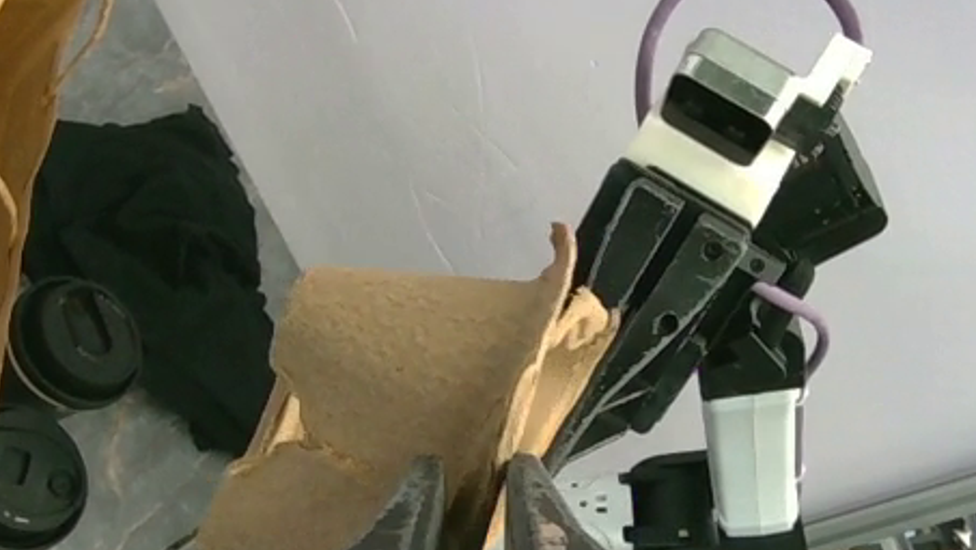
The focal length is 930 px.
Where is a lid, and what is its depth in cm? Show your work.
Pixel: (78, 335)
Edges: (78, 279), (78, 400)
Apparent size = 400 - 279 = 121 px
Physical size ~ 7.9 cm
Depth = focal length * physical size / apparent size = 930 * 7.9 / 121 = 60.7 cm
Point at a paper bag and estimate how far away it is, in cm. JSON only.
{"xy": [427, 365], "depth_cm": 15.9}
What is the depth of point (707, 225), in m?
0.355
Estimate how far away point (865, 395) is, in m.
0.849
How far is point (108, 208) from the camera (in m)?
0.746
